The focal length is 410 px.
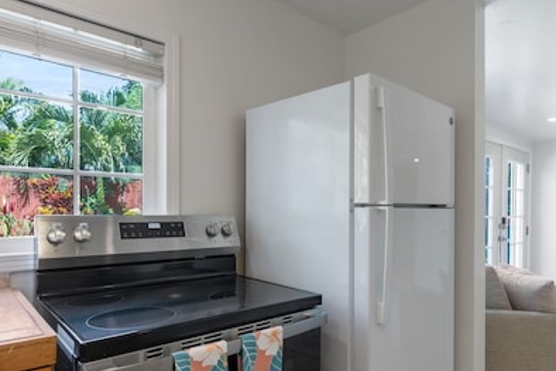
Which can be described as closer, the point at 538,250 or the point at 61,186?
the point at 61,186

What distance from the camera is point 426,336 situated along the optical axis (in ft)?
5.48

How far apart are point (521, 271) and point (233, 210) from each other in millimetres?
1866

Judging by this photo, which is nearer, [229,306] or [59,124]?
[229,306]

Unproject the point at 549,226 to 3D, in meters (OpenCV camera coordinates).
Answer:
(3.68, 0.55, 5.16)

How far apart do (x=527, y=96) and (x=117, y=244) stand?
3592mm

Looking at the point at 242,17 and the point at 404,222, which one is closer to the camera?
the point at 404,222

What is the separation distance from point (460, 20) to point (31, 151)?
203cm

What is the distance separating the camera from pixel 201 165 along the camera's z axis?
196 cm

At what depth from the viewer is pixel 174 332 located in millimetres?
1080

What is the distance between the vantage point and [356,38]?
8.60 ft

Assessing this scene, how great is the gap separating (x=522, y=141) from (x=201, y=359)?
548cm

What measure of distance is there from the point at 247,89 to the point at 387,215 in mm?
1049

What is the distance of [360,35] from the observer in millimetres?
2594

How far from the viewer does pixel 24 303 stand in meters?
1.30

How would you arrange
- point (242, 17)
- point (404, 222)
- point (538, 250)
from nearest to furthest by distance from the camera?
point (404, 222) < point (242, 17) < point (538, 250)

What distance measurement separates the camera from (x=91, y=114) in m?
1.85

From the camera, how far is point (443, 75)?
83.1 inches

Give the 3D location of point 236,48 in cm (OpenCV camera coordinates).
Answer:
(-19, -67, 212)

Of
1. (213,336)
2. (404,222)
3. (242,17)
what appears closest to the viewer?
(213,336)

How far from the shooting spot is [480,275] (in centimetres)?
192

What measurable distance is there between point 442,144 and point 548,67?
5.66ft

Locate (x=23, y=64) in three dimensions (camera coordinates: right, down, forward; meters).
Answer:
(-0.95, -0.45, 1.70)
